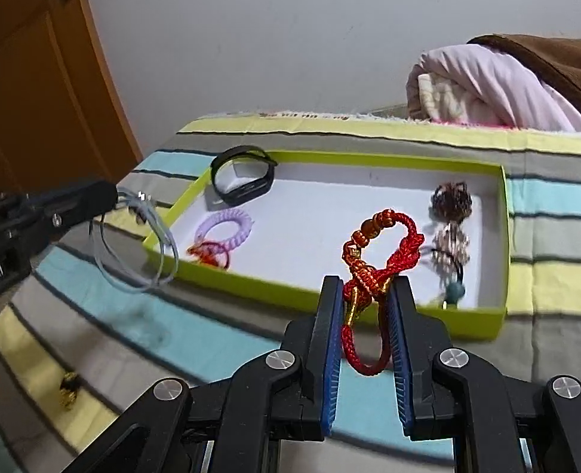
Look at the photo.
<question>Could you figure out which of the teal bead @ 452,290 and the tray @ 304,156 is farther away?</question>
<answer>tray</answer>
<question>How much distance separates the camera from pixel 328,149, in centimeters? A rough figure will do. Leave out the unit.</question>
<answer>40</answer>
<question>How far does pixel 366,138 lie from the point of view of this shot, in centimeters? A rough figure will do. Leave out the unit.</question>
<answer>40</answer>
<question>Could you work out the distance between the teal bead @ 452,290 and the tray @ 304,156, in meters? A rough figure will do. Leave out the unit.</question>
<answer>0.20</answer>
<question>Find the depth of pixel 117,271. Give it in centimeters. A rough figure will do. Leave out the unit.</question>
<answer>33</answer>
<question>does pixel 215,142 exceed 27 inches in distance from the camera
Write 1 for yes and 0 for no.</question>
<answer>0</answer>
